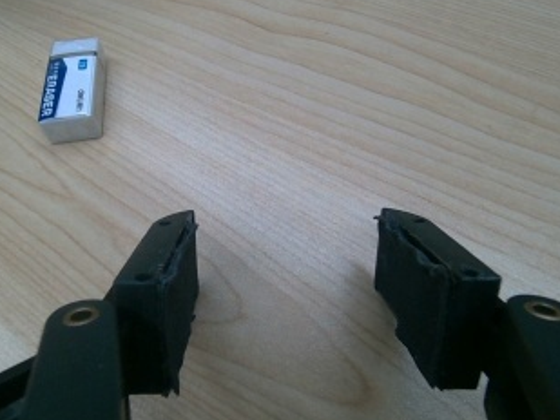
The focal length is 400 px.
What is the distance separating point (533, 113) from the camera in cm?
15.0

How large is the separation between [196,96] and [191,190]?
43 mm

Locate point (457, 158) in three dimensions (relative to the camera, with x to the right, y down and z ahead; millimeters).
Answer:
(60, -17, 137)

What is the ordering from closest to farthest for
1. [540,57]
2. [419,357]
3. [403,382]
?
[419,357], [403,382], [540,57]

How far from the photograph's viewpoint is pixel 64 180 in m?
0.123

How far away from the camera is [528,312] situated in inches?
2.49

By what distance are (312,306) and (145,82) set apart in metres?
0.106

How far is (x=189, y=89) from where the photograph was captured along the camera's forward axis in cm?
14.8

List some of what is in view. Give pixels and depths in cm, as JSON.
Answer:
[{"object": "small white eraser", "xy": [69, 91], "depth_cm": 12.9}]

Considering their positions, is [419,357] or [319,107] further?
[319,107]

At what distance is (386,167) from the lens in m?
0.133

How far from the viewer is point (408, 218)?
8.8cm

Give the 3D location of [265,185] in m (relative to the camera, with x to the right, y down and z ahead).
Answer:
(-0.005, -0.008, 0.127)

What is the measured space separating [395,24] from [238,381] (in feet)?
0.522

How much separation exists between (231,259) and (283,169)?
1.43 inches

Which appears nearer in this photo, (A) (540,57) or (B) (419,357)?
(B) (419,357)

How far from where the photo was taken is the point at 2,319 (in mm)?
99

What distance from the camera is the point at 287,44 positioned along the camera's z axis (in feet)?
0.542
